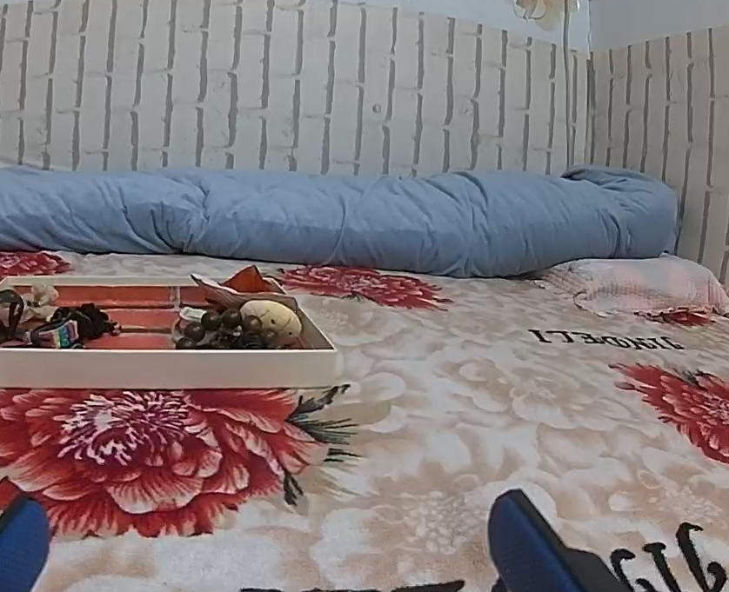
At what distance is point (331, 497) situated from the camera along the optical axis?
29.7 cm

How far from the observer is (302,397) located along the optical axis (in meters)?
0.429

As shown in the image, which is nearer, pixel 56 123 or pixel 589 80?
pixel 56 123

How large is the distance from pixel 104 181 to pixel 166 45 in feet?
1.706

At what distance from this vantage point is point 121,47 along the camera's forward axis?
3.812 feet

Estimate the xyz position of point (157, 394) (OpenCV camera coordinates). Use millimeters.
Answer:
(-161, 76, 391)

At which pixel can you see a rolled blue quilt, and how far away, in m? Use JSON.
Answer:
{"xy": [238, 220], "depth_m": 0.909}

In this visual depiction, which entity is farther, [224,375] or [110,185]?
[110,185]

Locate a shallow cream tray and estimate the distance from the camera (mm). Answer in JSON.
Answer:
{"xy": [142, 370], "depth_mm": 387}

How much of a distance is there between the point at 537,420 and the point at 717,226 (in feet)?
2.904

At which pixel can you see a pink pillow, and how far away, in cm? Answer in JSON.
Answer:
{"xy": [648, 286], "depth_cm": 93.6}

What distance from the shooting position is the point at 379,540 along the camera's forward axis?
0.263m

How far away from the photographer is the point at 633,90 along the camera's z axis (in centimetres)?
124.1

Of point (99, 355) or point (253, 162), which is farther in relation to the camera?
point (253, 162)

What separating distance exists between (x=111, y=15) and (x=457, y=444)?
52.29 inches

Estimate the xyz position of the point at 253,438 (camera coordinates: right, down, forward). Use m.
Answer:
(-0.074, 0.097, 0.348)

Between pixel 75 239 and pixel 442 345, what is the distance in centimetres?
67.4

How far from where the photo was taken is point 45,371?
1.166 ft

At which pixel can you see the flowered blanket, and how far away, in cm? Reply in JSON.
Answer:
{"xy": [351, 462], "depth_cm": 33.6}

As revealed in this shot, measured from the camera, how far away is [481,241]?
0.979m

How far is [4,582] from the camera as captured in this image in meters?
0.071
